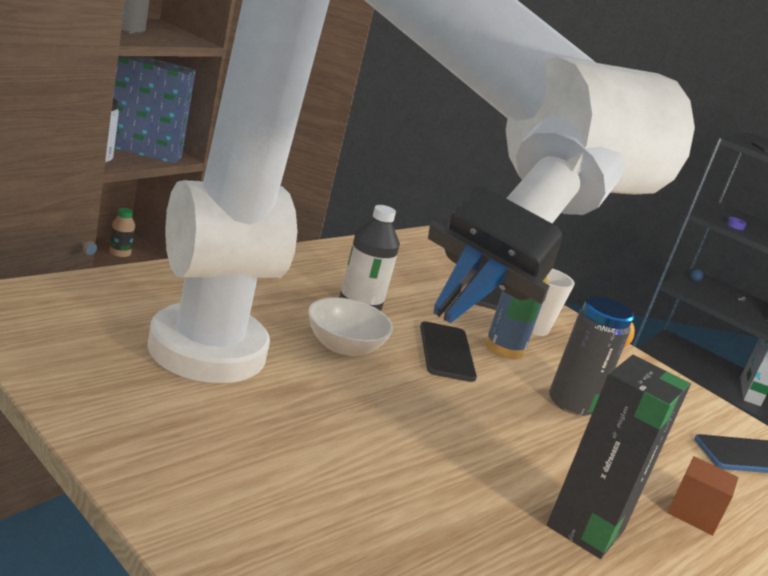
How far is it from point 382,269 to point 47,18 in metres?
0.746

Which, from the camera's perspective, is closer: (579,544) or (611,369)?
(579,544)

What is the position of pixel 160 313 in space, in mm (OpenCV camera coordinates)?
(-271, 31, 1088)

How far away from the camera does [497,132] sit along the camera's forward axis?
3.484 m

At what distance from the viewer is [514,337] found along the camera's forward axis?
1271mm

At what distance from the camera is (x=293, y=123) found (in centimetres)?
94.9

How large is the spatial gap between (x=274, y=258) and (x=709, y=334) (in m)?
3.323

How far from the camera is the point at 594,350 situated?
1142 millimetres

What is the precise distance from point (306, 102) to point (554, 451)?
1065 mm

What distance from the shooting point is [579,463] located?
0.916m

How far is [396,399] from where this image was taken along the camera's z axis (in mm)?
1111

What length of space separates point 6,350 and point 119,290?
0.209 metres

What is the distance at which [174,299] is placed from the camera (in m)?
1.200

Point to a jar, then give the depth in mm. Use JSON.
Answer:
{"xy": [590, 354], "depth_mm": 1145}

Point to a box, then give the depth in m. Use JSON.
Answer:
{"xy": [617, 454], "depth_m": 0.890}

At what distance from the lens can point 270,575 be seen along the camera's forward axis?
2.603 ft

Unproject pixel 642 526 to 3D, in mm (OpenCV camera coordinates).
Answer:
(287, 265, 998)

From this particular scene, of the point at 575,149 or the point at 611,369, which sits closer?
the point at 575,149

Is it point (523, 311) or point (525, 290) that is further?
point (523, 311)
